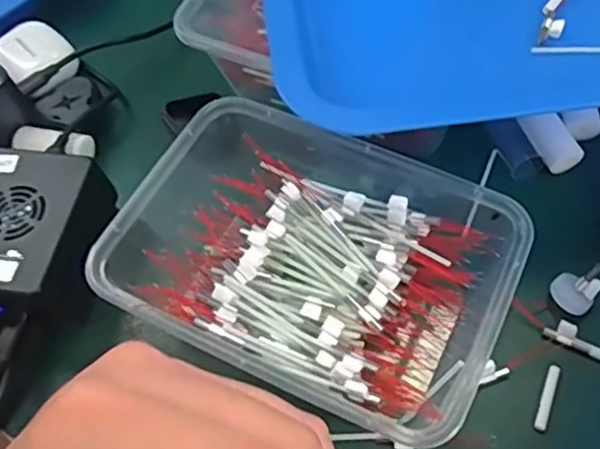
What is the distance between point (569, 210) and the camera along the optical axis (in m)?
0.351

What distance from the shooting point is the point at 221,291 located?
298 mm

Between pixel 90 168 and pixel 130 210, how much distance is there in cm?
4.9

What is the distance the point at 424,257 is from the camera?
301 mm

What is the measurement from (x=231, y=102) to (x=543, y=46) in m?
0.161

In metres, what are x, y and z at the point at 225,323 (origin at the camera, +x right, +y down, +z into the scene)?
(-0.032, 0.042, 0.287)

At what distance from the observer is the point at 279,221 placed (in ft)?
1.069

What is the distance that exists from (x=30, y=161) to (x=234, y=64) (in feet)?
0.389

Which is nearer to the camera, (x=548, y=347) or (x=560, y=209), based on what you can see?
(x=548, y=347)

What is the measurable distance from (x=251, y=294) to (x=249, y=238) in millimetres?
27

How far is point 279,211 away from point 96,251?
8.7 cm

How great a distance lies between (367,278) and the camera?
307mm

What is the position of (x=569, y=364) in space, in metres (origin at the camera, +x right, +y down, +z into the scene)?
(0.129, 0.067, 0.304)

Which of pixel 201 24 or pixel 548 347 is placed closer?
pixel 548 347

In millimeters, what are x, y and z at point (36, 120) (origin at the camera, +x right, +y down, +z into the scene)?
(-152, -61, 390)

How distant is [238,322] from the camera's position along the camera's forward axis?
29.3 centimetres

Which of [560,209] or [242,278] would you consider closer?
[242,278]

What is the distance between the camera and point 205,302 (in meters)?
0.293

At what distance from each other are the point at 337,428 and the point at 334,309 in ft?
0.175

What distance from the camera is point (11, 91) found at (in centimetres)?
37.8

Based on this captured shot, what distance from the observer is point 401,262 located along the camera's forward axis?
1.016ft
